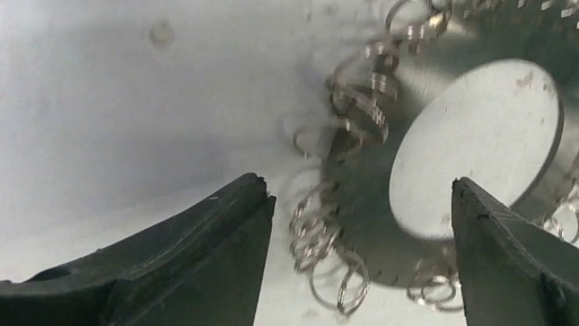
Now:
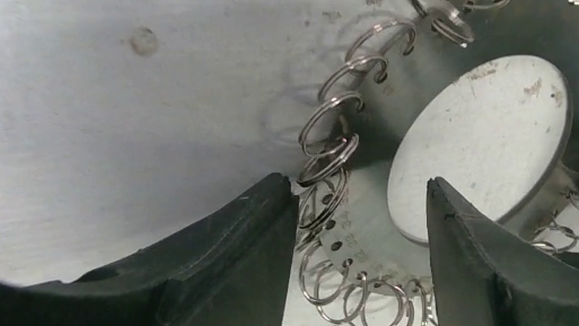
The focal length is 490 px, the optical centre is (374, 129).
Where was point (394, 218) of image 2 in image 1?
[394, 206]
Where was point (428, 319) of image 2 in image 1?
[434, 308]
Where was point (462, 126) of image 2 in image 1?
[457, 116]
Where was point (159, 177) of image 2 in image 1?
[175, 160]
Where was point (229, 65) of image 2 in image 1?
[238, 56]
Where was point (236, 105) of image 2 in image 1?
[244, 93]
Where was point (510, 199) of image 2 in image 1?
[508, 189]
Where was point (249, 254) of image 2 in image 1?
on the gripper
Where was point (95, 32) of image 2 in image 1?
[118, 25]
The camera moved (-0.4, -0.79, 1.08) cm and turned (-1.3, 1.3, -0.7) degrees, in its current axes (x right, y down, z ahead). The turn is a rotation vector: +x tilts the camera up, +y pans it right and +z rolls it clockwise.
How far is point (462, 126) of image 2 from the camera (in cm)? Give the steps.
In image 1: (457, 116)
Lens distortion: small
Corrected for the turn = (457, 116) rotated by (1.3, -1.3, 0.7) degrees = (446, 106)
Parallax in y = 106 - 126 = -20 px
Pixels from centre = 106 - 129 = -23 px
Depth = (focal length * move down - pixels from centre * move ahead) / parallax = (490 * (-0.79) - (-23) * 1.08) / (-20) = (-387.1 - (-24.84)) / (-20) = -362.26 / (-20) = 18.1 cm
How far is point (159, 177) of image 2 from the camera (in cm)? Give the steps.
In image 1: (175, 160)
Lens distortion: small
Corrected for the turn = (175, 160) rotated by (1.3, -1.3, 0.7) degrees = (162, 147)
Parallax in y = 147 - 177 = -30 px
Pixels from centre = 147 - 129 = 18 px
Depth = (focal length * move down - pixels from centre * move ahead) / parallax = (490 * (-0.79) - 18 * 1.08) / (-30) = (-387.1 - 19.44) / (-30) = -406.54 / (-30) = 13.6 cm
